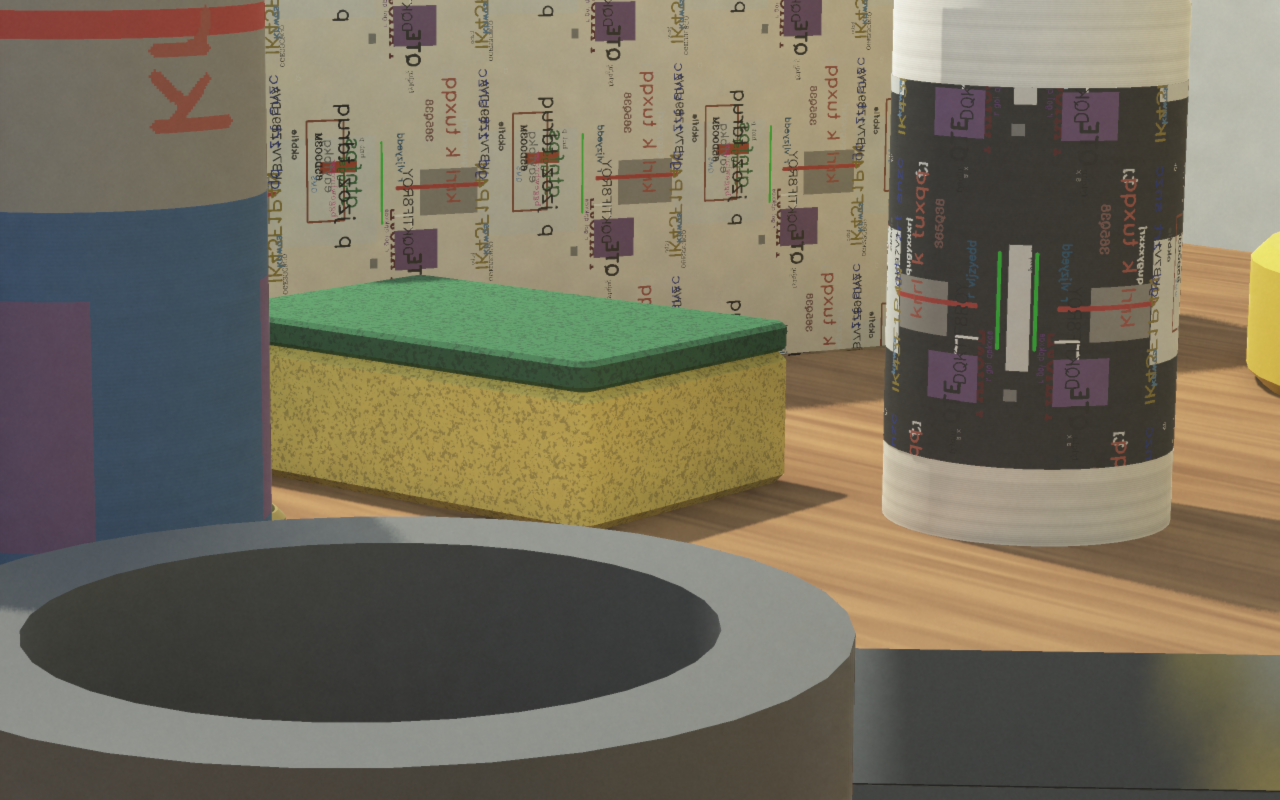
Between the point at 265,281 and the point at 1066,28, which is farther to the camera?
the point at 1066,28

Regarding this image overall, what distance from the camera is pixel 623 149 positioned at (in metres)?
0.754

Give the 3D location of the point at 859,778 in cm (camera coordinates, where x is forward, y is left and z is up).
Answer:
(40.7, -3.0, -5.1)

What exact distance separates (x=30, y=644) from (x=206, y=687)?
0.114 feet

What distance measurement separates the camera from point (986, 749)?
420mm

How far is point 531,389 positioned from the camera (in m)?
0.585

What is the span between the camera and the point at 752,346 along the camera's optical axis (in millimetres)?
617

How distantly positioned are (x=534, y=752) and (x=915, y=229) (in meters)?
0.310

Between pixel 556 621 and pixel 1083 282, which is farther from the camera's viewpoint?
pixel 1083 282

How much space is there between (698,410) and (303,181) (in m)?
0.153

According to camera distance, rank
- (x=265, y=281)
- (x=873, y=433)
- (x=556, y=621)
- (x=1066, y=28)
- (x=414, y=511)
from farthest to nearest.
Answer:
(x=873, y=433), (x=414, y=511), (x=1066, y=28), (x=265, y=281), (x=556, y=621)

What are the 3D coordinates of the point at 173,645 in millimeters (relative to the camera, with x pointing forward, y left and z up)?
(358, 55, -29)

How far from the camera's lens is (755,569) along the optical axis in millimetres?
355

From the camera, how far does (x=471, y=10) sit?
72.8 cm

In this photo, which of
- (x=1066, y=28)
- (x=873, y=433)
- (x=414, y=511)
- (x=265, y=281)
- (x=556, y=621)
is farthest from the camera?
(x=873, y=433)

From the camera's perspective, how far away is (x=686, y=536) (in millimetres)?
583

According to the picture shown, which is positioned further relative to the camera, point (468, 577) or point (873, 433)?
point (873, 433)

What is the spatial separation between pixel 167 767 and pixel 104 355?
0.128m

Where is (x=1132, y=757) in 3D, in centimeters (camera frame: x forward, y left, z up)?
(41.7, -6.8, -4.9)

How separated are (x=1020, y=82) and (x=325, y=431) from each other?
0.530 ft

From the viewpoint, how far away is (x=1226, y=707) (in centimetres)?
44.2

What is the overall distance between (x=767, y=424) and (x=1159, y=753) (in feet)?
0.705

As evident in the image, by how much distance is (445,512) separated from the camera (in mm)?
602
